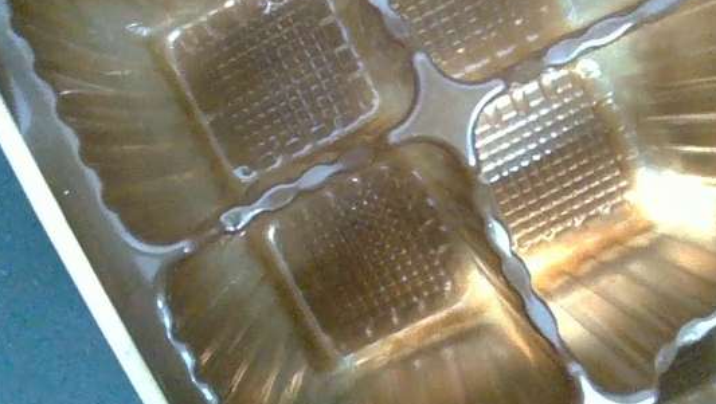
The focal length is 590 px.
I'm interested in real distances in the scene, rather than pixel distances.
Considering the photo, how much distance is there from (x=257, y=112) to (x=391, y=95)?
24 millimetres

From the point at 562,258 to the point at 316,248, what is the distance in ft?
0.145

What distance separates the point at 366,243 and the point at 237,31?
0.145 feet

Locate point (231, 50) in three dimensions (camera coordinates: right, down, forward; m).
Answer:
(-0.022, -0.027, 0.102)

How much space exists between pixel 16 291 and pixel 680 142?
13.6 cm

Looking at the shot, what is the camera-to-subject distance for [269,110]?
4.08 inches

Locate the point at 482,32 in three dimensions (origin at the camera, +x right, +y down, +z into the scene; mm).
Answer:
(22, -30, 104)

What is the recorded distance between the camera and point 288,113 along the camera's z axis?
0.341ft

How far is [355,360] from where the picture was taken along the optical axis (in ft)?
0.356

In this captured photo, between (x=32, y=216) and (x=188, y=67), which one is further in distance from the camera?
(x=32, y=216)

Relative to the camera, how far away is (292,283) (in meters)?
0.106

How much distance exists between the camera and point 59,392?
0.419 feet

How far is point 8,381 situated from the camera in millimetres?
127

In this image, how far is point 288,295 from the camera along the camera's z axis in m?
0.106

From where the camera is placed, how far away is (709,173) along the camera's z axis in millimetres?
101

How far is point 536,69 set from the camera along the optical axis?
10.4 cm

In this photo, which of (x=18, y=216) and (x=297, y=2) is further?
(x=18, y=216)

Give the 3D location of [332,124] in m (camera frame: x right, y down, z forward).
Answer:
(-0.005, -0.014, 0.104)

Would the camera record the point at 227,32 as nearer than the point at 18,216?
Yes

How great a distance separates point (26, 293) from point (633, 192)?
0.126 metres

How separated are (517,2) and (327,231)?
0.053 metres
